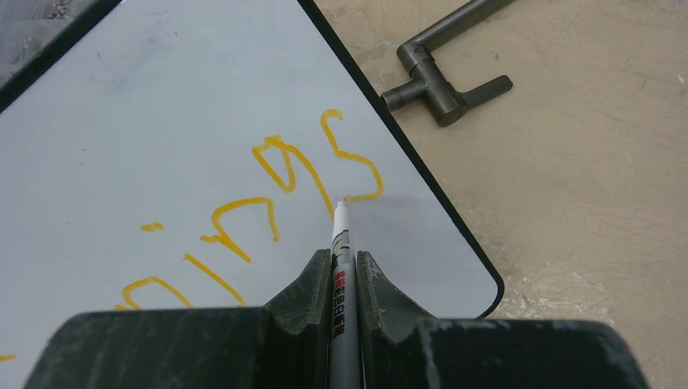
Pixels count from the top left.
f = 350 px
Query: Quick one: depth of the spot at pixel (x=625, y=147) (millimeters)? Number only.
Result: 287
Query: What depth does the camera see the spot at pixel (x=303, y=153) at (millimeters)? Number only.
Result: 177
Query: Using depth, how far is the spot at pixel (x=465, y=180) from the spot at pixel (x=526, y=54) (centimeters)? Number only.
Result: 13.0
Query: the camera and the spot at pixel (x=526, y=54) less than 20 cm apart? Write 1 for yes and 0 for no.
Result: 0
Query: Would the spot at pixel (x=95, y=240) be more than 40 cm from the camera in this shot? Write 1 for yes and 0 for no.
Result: 0
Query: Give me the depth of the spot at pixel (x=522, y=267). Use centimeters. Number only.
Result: 29.2
